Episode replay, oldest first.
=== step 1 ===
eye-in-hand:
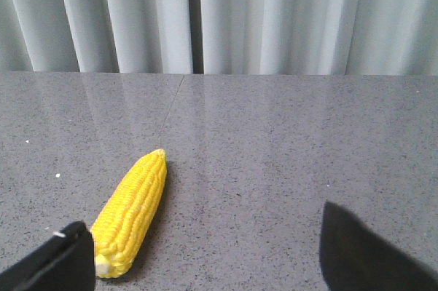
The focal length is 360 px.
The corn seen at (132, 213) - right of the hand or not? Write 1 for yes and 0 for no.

0

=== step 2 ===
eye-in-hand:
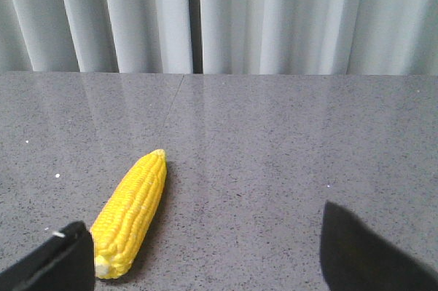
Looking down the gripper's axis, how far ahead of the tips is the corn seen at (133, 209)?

0.196 m.

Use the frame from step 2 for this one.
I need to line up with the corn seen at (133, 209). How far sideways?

Left: 0.070 m.

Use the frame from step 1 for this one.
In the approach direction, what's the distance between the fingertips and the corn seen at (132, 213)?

0.192 m.

